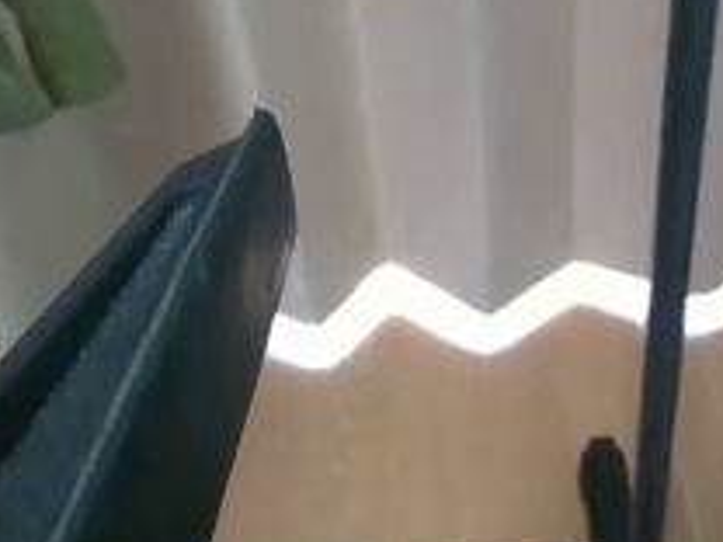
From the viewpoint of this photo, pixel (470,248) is 98.8 centimeters away.
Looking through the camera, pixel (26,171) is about 93.4 centimeters away.
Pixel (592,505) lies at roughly 83.5 centimeters from the camera.
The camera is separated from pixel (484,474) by 86.8 centimeters.
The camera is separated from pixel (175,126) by 92.0 centimeters.
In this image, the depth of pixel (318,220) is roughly 98.5 centimeters.
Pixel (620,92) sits 93.0 centimeters from the camera.
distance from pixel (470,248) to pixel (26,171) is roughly 35.3 centimeters
